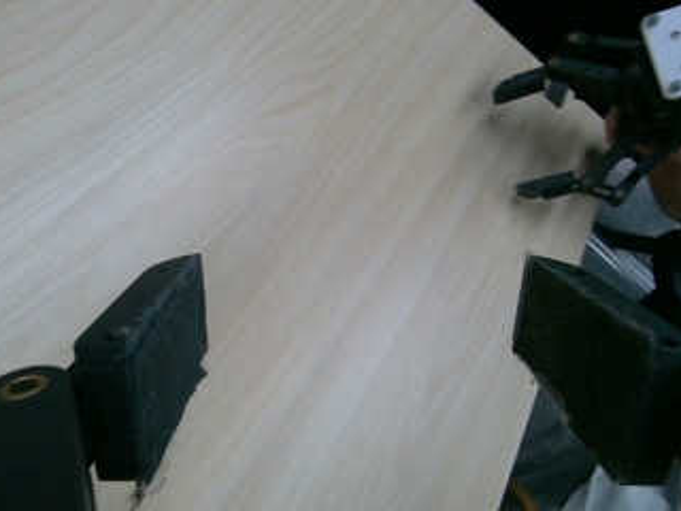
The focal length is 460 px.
Question: Need the camera-distance difference: pixel (x=671, y=141) minus pixel (x=9, y=88). Answer in a sentence.
Answer: That's about 8.8 cm.

Question: Please tell me the depth of pixel (x=22, y=137) as seen from the camera. Tell me briefly.
Answer: Looks like 22.9 cm.

Question: Compute the depth of pixel (x=7, y=226) in camera coordinates. Tell me briefly.
Answer: Depth: 21.2 cm.

Question: how far apart pixel (x=377, y=152) and pixel (x=7, y=226)
Answer in a sentence.
Answer: It comes to 23.0 cm.

Question: How far is it from pixel (x=9, y=88) over to pixel (x=460, y=203)? Tell me briefly.
Answer: Looks like 29.4 cm.

Question: Say the depth of pixel (x=443, y=213). Tell me briefly.
Answer: Roughly 33.9 cm.

